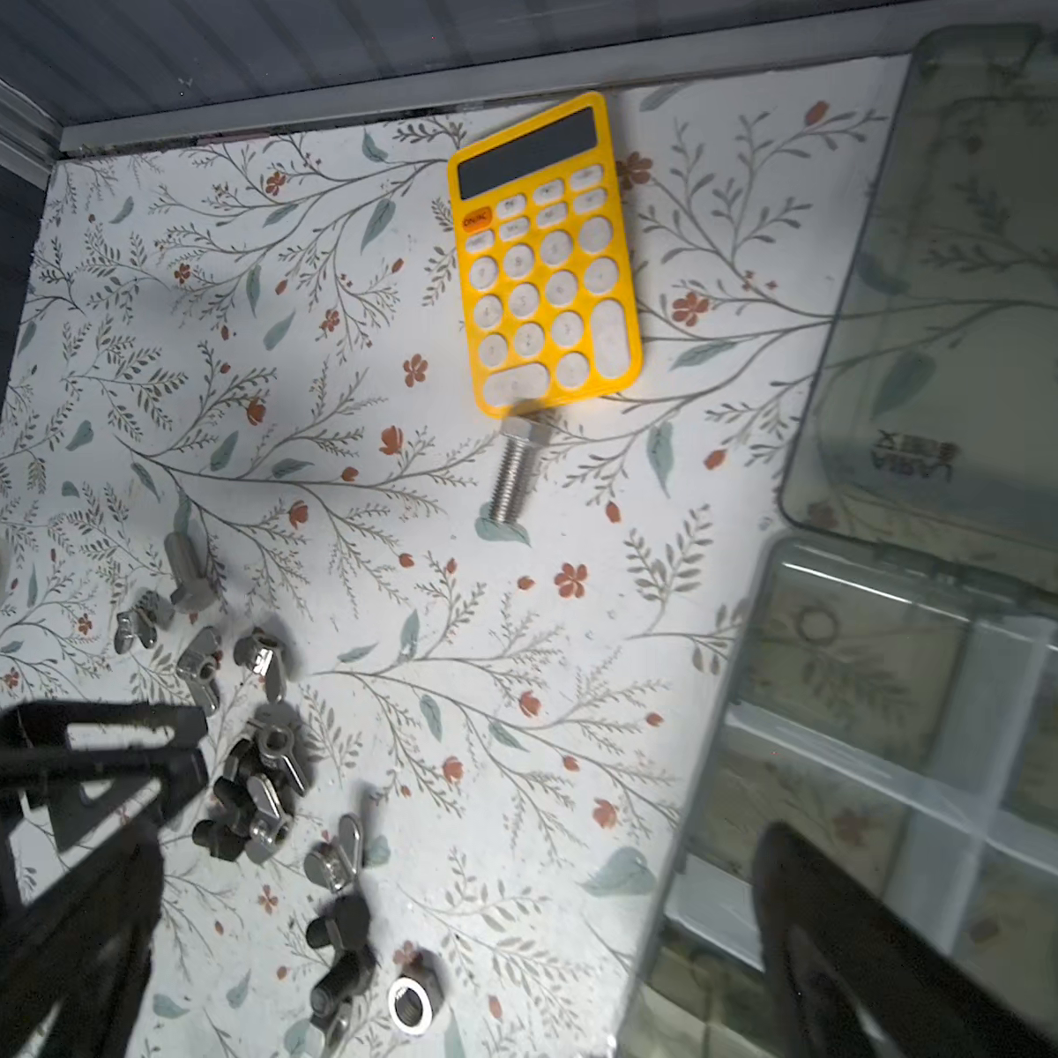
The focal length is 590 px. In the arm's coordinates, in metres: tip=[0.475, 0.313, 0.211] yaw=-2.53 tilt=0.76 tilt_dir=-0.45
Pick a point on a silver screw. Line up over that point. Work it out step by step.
Silver screw: at (526, 435)
Going straight down, the gripper lands at: (634, 704)
Gap right in the image ~ -0.041 m
Gap up in the image ~ 0.119 m
Image right, in the arm's axes = (cos(yaw), sin(yaw)) = (cos(-2.53), sin(-2.53)) = (-0.819, -0.574)
Image up, in the arm's axes = (-sin(yaw), cos(yaw)) = (0.574, -0.819)
Move = gap right * image right + gap up * image up = -0.041 * (-0.819, -0.574) + 0.119 * (0.574, -0.819) = (0.102, -0.074) m
New position = tip + move = (0.475, 0.313) + (0.102, -0.074) = (0.577, 0.239) m
Distance to move = sqrt(0.102**2 + (-0.074)**2) = 0.126 m
Lined up before moving (within 0.02 m)? 0.126 >= 0.02, so no
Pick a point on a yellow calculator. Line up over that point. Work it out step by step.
Yellow calculator: at (538, 211)
Going straight down, the gripper lands at: (634, 704)
Gap right in the image ~ -0.030 m
Gap up in the image ~ 0.227 m
Image right, in the arm's axes = (cos(yaw), sin(yaw)) = (cos(-2.53), sin(-2.53)) = (-0.819, -0.574)
Image up, in the arm's axes = (-sin(yaw), cos(yaw)) = (0.574, -0.819)
Move = gap right * image right + gap up * image up = -0.030 * (-0.819, -0.574) + 0.227 * (0.574, -0.819) = (0.155, -0.169) m
New position = tip + move = (0.475, 0.313) + (0.155, -0.169) = (0.630, 0.144) m
Distance to move = sqrt(0.155**2 + (-0.169)**2) = 0.229 m
Lined up before moving (within 0.02 m)? 0.229 >= 0.02, so no
